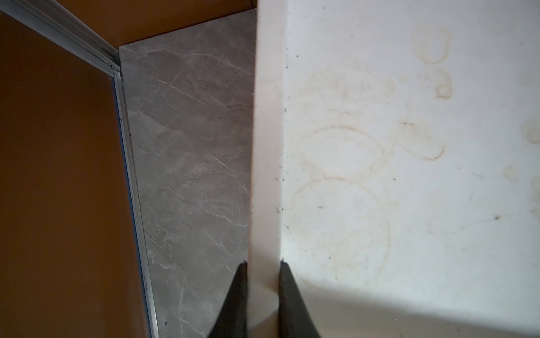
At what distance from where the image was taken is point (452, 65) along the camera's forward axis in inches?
4.72

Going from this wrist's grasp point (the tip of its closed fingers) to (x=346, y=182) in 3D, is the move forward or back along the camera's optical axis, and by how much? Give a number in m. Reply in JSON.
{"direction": "forward", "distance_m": 0.023}

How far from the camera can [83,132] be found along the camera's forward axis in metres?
0.35

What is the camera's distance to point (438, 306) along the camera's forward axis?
0.375 feet

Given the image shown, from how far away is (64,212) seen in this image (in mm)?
294

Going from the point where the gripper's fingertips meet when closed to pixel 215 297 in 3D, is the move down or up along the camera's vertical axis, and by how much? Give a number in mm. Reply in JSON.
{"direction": "down", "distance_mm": 183}

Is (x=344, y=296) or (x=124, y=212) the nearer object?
(x=344, y=296)

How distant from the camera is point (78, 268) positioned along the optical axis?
29.4cm

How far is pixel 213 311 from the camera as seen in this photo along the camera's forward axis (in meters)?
0.36

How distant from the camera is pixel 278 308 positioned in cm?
6.6

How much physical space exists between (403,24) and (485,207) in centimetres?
11.9

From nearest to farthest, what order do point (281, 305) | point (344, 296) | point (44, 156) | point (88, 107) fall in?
point (281, 305) < point (344, 296) < point (44, 156) < point (88, 107)

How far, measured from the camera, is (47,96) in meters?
0.31

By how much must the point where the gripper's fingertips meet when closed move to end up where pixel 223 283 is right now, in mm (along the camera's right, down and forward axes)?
(-80, 159, 262)

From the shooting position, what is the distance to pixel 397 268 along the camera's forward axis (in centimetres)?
11.5

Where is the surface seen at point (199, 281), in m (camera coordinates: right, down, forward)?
(-0.128, 0.208, 0.363)

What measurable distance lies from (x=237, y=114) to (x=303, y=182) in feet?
0.93

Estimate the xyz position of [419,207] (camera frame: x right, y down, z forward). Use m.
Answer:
(0.095, 0.024, 0.116)

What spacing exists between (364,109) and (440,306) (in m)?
0.12

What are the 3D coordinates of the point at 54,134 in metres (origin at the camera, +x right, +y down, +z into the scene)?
(-0.343, -0.047, 0.305)

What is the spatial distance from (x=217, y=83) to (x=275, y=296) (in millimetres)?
381

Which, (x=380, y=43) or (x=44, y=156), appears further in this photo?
(x=44, y=156)

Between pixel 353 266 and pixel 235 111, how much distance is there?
32.2 centimetres

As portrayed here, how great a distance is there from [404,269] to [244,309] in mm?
105

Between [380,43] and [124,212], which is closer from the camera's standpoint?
[380,43]

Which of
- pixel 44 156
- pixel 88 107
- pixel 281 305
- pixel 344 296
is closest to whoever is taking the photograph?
pixel 281 305

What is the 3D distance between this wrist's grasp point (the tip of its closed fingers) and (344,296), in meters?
0.06
